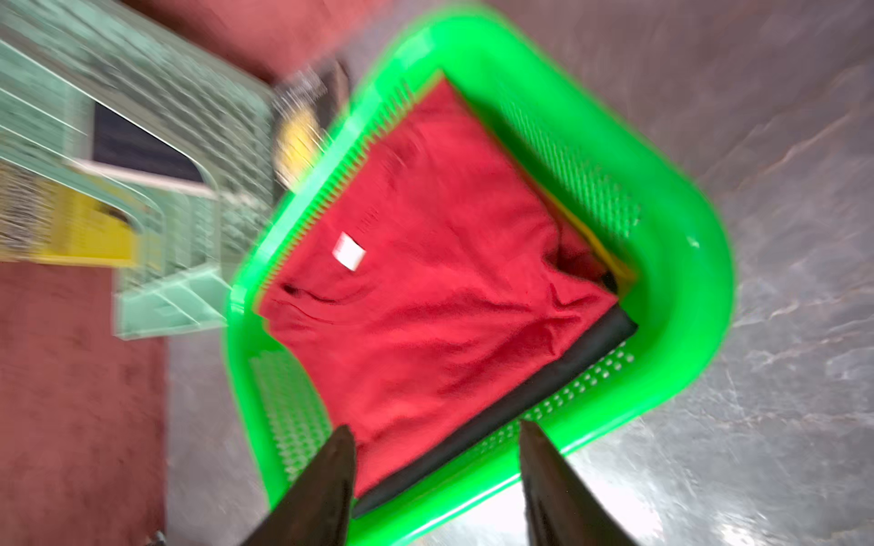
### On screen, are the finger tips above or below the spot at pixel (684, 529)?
above

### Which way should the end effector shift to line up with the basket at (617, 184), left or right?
right

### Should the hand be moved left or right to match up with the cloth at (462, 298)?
right

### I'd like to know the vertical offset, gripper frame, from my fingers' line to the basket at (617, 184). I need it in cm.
up 5.3

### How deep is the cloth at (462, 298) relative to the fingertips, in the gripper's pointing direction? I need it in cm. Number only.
14.5

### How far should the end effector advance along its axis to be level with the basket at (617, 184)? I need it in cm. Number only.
10.0

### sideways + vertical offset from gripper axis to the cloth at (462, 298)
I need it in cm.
right 2.3, then down 4.0

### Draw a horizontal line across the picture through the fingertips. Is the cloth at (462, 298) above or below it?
above

